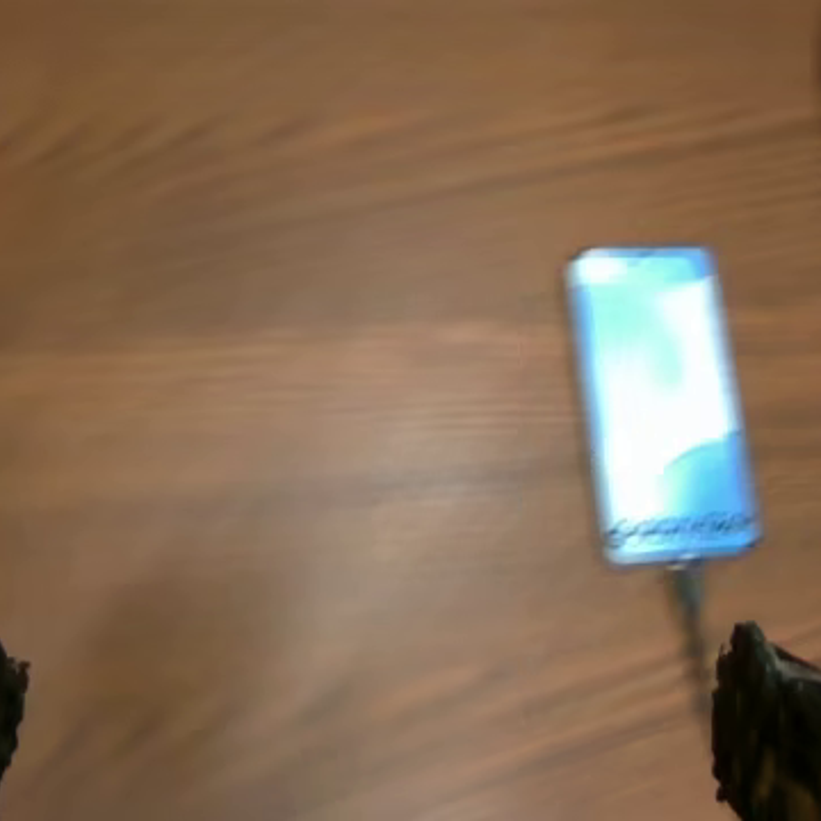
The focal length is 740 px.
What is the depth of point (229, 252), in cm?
37.2
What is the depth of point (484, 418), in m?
0.367
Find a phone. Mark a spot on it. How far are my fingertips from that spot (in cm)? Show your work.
Where the fingertips would meet: pixel (366, 674), depth ~ 9.5 cm
Phone: pixel (653, 354), depth ~ 38.2 cm
Forward = object depth - fingertip depth = 38.2 - 9.5 = 28.7 cm
Right of the fingertips ~ 14.5 cm
Down from the fingertips ~ -6.3 cm
Distance = sqrt(forward**2 + right**2 + down**2) = sqrt(28.7**2 + 14.5**2 + (-6.3)**2) = 32.8 cm
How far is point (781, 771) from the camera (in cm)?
8.2
